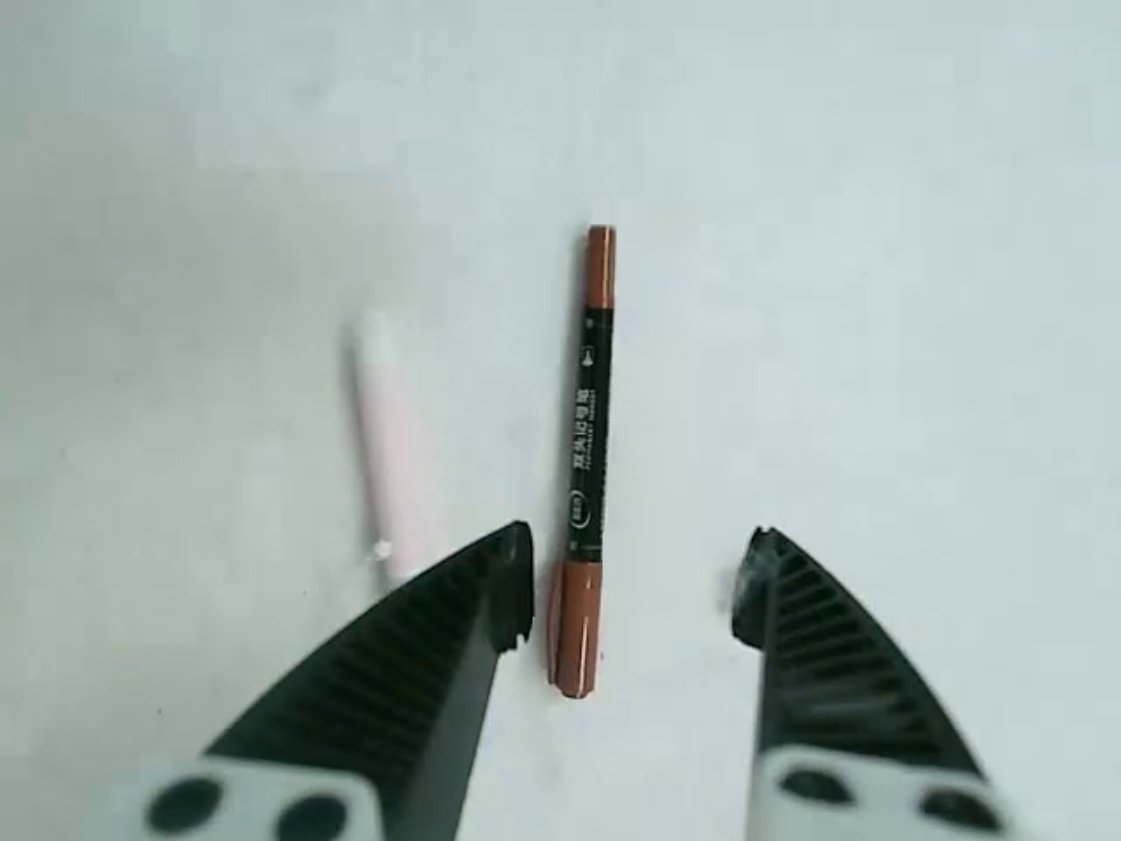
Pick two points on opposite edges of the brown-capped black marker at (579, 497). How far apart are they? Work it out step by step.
Actual span: about 14.5 cm
Endpoints: (571, 698), (591, 229)
Span in pixels = sqrt((591 - 571)^2 + (698 - 229)^2) = 469 px
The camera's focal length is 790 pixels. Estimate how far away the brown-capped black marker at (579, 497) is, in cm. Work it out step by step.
Distance = focal length * actual span / span in pixels = 790 * 14.5 / 469 = 24.4 cm
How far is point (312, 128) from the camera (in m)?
0.233
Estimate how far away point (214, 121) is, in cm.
22.8
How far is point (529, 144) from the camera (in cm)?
24.5
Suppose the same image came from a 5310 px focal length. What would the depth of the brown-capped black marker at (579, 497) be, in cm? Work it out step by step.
Distance = focal length * actual span / span in pixels = 5310 * 14.5 / 469 = 164.2 cm
